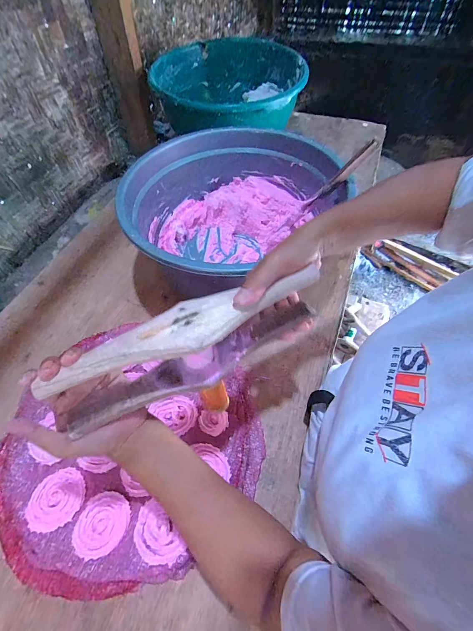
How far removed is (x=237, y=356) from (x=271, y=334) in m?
0.050

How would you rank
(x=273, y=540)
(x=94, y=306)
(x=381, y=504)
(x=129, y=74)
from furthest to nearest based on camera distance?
(x=129, y=74), (x=94, y=306), (x=273, y=540), (x=381, y=504)

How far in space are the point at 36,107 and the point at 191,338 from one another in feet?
2.694

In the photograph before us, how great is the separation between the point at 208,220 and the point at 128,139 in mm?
561

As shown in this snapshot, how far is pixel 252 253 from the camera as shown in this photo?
660 mm

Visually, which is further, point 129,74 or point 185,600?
point 129,74

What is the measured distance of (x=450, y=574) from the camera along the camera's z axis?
0.528ft

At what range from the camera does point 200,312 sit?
0.293 meters

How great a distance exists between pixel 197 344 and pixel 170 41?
1.263m

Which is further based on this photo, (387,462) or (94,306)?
(94,306)

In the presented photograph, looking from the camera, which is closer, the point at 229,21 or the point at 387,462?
the point at 387,462

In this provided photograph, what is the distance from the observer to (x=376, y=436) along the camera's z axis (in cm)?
25.9

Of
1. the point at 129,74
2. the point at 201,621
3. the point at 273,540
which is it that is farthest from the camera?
the point at 129,74

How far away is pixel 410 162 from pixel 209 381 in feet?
7.691

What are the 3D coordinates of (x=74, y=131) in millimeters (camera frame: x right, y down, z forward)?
(-455, -516, 836)

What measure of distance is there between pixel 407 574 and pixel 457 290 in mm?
224

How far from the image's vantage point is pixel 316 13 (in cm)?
155.2

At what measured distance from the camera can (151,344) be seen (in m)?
0.274

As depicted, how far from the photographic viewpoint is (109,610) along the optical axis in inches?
13.85

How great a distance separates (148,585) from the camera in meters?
0.363

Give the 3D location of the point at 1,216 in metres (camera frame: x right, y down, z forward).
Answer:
(-0.572, -0.240, 0.727)

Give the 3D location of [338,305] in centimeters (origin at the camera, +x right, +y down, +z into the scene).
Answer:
(20.2, -1.9, 59.3)

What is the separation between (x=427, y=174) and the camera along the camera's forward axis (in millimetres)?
364
